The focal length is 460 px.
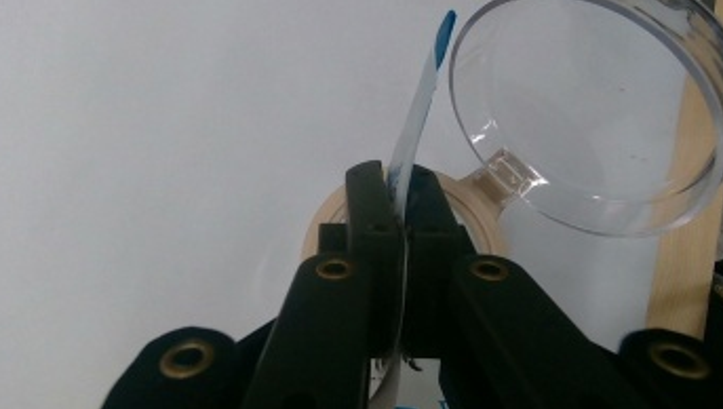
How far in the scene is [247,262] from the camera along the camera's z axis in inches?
10.56

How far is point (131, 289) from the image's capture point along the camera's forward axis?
26.5 cm

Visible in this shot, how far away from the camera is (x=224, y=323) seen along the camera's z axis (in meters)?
0.26

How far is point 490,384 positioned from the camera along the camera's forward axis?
0.213 ft

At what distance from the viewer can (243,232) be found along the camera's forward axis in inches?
10.71

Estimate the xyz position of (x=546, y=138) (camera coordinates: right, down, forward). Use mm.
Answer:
(62, -22, 153)

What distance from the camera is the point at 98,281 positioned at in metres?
0.27

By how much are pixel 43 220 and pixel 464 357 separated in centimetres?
29.0

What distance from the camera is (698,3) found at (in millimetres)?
101

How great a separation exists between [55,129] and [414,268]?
0.950ft

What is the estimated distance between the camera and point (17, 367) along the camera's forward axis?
0.836 feet

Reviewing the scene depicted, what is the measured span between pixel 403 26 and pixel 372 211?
237mm

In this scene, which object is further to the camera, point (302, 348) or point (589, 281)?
point (589, 281)

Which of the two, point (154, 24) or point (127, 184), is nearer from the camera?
point (127, 184)

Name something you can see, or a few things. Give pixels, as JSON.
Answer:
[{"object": "clear round container", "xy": [593, 95]}]

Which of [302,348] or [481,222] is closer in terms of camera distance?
[302,348]

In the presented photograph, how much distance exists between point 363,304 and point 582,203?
111 millimetres

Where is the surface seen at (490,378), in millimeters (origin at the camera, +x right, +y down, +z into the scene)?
(18, 25, 64)
